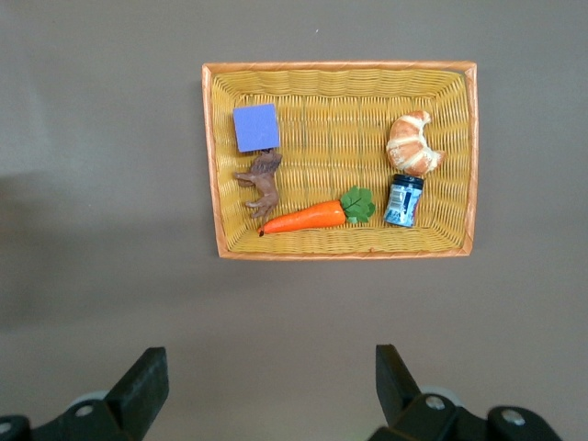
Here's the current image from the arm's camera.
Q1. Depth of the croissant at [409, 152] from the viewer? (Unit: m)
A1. 0.531 meters

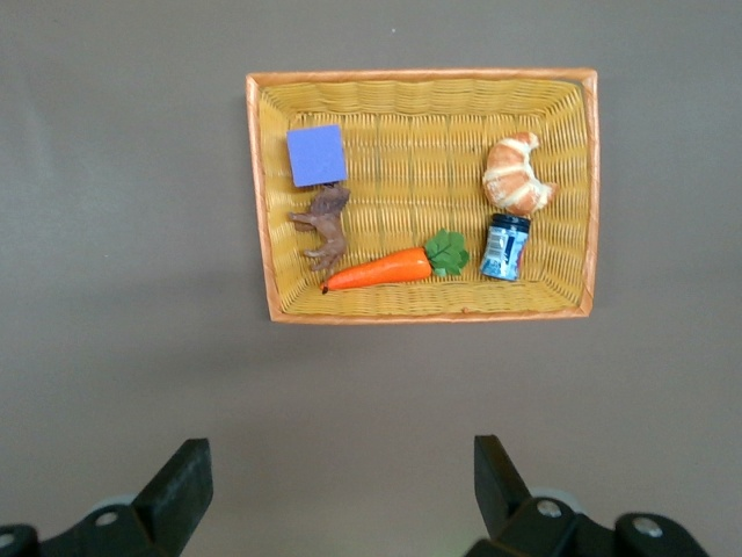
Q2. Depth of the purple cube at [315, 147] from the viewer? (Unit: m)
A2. 0.497 meters

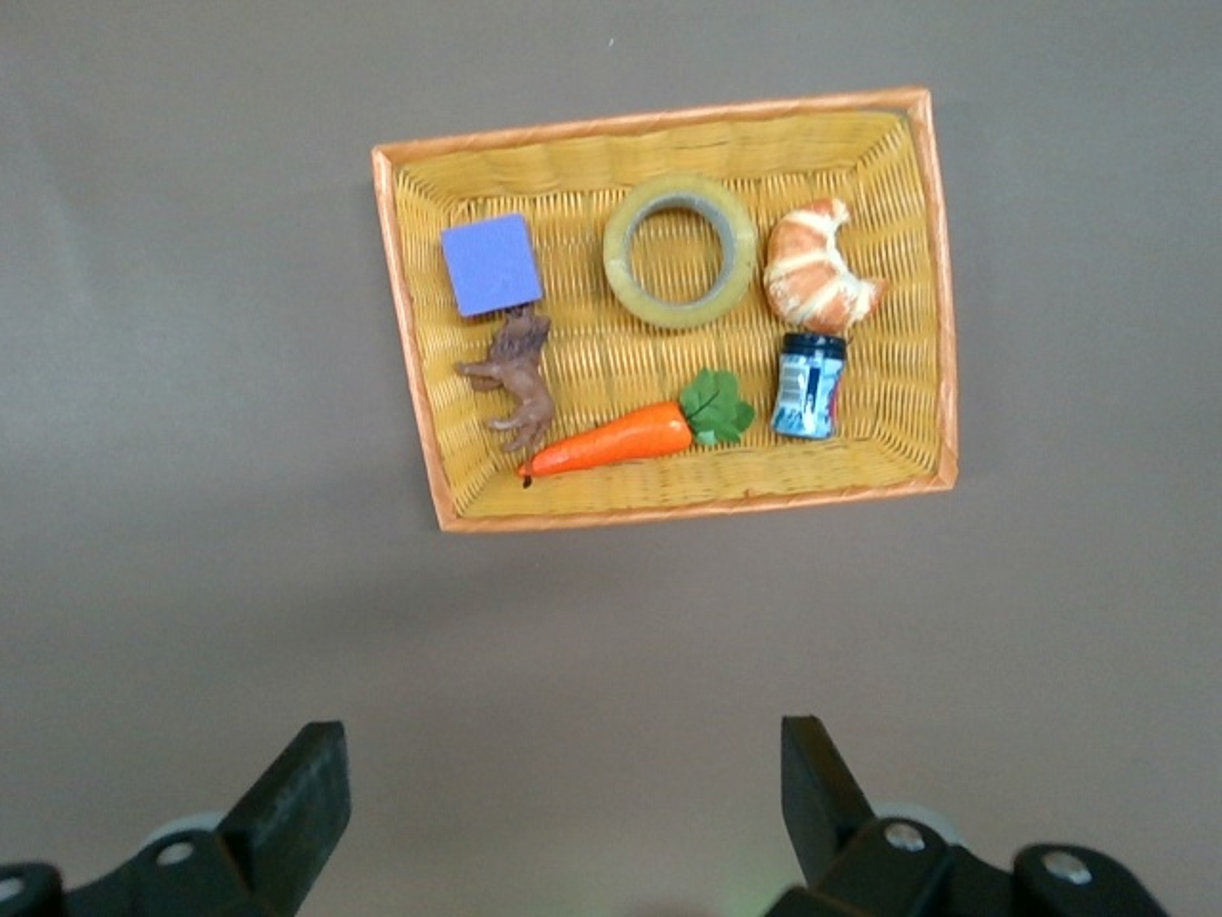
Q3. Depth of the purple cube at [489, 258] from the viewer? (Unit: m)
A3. 0.522 meters

